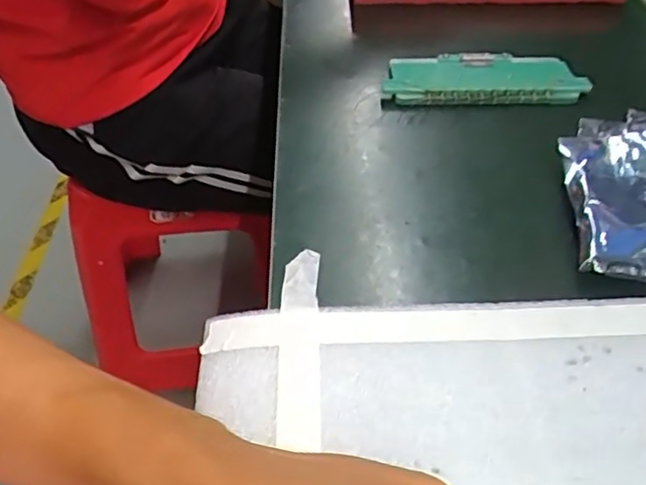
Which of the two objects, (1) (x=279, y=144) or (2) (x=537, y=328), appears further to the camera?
(1) (x=279, y=144)

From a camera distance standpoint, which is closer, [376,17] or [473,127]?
[473,127]

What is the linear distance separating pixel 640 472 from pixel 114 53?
646mm

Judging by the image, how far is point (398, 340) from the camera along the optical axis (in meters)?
0.309

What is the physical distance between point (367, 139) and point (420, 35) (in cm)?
25.4

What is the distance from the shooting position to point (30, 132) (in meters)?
0.741

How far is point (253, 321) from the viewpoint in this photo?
316mm

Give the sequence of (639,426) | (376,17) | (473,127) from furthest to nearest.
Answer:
(376,17)
(473,127)
(639,426)

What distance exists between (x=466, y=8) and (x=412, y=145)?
25.3 centimetres

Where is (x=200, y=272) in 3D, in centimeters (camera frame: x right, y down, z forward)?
(-28.7, 7.0, 144.2)

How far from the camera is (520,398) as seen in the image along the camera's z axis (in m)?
0.285

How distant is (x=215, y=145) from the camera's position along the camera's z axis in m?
0.769

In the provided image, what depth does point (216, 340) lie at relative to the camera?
0.309m

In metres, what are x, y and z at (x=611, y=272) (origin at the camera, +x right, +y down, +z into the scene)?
(0.158, 0.017, 0.339)

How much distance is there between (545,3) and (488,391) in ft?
1.555

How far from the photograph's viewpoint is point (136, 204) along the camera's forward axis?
0.804 metres

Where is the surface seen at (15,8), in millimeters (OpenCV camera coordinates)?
(-318, -242, 639)

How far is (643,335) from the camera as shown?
31.2 cm

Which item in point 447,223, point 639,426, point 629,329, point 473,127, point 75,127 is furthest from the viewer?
point 75,127

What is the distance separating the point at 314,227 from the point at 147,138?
431 millimetres

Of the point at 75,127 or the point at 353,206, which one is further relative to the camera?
the point at 75,127

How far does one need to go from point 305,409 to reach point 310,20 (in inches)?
16.73

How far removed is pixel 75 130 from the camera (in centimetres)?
70.1
